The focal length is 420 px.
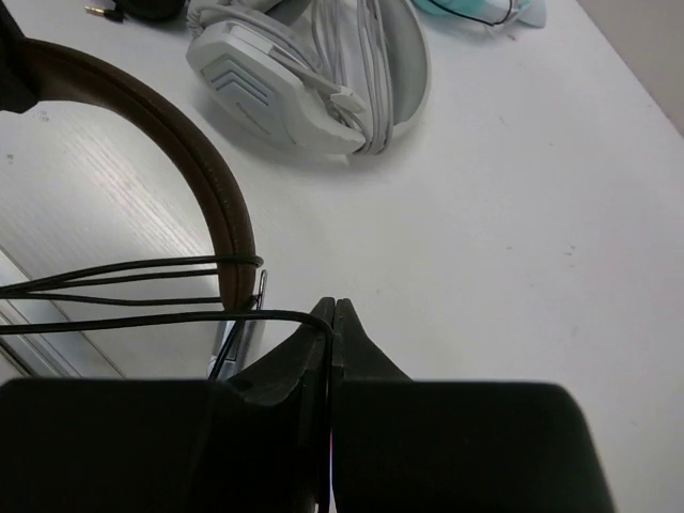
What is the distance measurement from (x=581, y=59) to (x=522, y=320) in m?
0.36

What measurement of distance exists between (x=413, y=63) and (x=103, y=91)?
33.0 centimetres

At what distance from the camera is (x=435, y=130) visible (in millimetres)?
444

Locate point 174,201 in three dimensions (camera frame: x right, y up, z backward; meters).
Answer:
(-0.145, 0.043, -0.344)

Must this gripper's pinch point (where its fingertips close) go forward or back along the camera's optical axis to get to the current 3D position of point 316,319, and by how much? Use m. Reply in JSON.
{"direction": "back", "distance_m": 0.032}

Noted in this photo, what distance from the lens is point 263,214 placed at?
366 mm

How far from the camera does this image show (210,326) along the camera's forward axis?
0.33 metres

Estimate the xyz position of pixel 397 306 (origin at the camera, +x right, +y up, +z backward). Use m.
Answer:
(0.042, -0.049, -0.390)

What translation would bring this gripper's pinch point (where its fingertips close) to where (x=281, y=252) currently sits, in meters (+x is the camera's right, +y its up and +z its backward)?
(-0.055, 0.020, -0.215)

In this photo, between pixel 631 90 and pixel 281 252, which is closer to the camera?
pixel 281 252

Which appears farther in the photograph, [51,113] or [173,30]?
[173,30]

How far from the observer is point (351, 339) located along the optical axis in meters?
0.10

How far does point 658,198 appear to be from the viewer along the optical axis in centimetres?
54.2

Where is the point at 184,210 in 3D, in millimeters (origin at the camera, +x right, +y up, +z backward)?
(-138, 36, -345)

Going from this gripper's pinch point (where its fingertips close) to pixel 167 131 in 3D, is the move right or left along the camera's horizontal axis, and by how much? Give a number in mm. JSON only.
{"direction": "left", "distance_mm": 57}

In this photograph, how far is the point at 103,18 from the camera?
13.89 inches

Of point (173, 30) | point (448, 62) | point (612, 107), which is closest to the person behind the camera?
point (173, 30)

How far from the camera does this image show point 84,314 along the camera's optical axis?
1.009 ft

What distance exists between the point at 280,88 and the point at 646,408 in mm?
510

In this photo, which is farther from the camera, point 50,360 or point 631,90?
point 631,90

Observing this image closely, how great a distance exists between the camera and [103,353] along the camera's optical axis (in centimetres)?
30.7

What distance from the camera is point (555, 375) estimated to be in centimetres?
43.3

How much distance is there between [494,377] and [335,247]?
7.97 inches

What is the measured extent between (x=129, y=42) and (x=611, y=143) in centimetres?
55.5

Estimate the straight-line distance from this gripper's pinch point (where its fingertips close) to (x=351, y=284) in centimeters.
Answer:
23.1

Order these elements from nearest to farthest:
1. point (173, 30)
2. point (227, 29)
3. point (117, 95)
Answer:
point (117, 95)
point (227, 29)
point (173, 30)

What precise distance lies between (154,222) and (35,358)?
12.5cm
